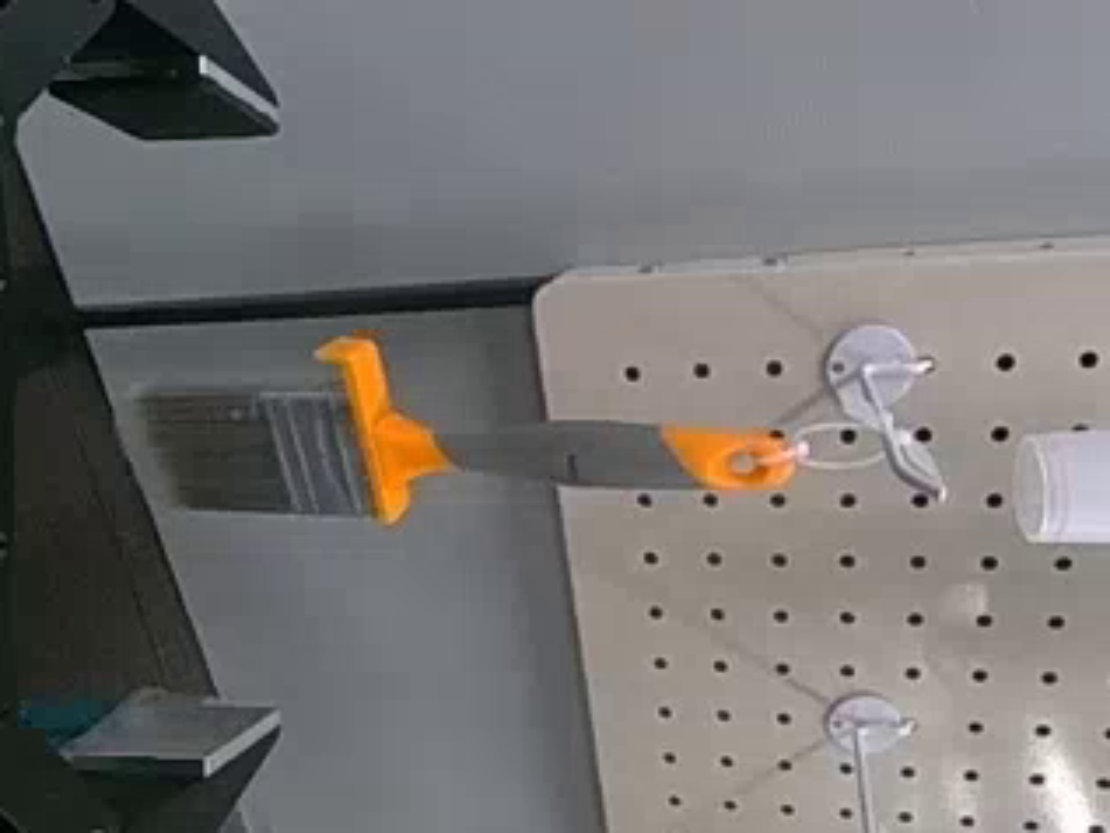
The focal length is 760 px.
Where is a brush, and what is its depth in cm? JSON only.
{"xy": [309, 453], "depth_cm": 26.0}
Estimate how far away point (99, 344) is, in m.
0.40
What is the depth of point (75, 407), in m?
0.39
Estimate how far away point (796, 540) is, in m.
0.33
